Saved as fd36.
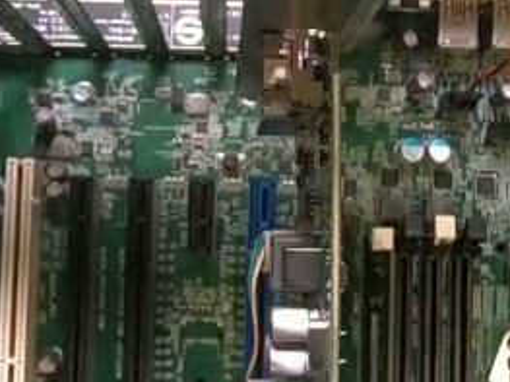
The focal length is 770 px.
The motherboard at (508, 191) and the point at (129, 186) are 13.2 centimetres apart.
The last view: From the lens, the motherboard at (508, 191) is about 27.0 centimetres away.
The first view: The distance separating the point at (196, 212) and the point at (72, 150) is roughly 5.0 centimetres.
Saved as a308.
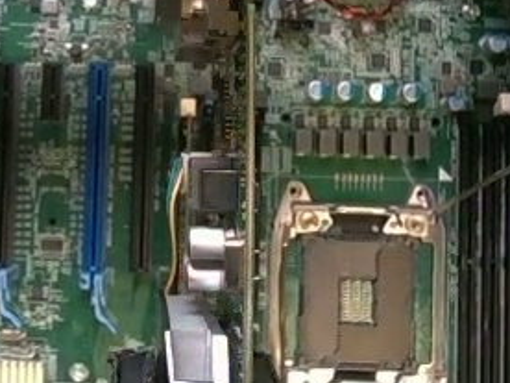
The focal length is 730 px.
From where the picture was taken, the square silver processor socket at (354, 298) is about 33.7 centimetres away.
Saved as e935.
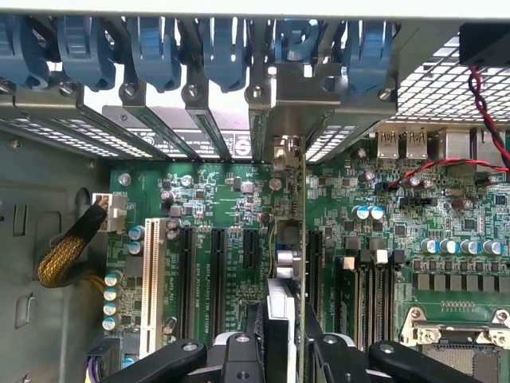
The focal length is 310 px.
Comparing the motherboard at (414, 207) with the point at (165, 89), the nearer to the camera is the point at (165, 89).
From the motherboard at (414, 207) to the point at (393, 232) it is 2.2 centimetres.
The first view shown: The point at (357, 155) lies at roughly 26.9 centimetres from the camera.
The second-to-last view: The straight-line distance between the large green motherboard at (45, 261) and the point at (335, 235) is 12.8 centimetres.
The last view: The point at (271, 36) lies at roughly 9.4 centimetres from the camera.
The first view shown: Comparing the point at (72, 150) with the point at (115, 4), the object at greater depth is the point at (72, 150).
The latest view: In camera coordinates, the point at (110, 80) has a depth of 9.5 centimetres.
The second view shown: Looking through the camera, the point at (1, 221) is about 30.7 centimetres away.
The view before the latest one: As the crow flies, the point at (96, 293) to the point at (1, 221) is 5.2 centimetres.
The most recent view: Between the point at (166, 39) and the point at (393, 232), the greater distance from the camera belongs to the point at (393, 232).
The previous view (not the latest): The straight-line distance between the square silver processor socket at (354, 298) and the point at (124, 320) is 10.1 centimetres.
